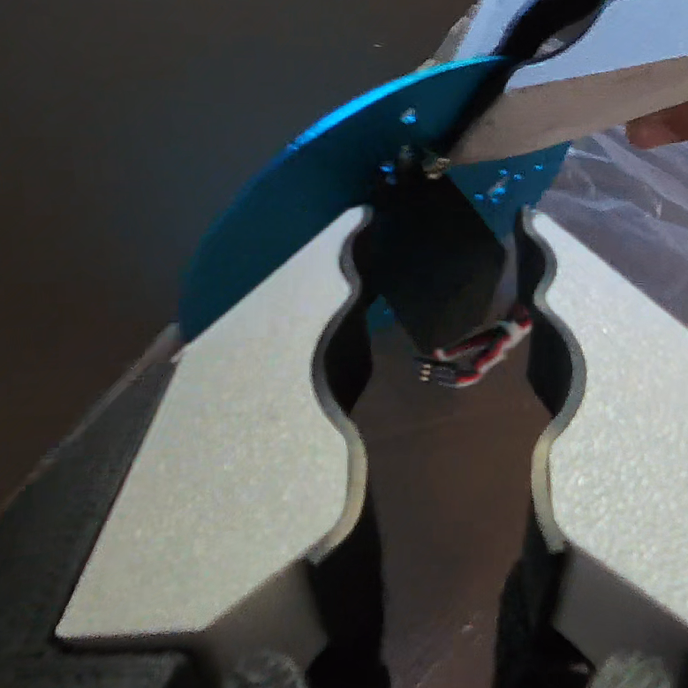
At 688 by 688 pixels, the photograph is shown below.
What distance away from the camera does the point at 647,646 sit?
0.063m

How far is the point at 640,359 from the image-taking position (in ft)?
0.292

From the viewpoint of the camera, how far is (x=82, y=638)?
70mm

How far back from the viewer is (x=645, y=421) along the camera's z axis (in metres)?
0.080

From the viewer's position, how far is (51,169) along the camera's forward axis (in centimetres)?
25.8

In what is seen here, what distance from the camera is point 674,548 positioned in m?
0.067

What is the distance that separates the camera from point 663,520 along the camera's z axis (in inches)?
2.74
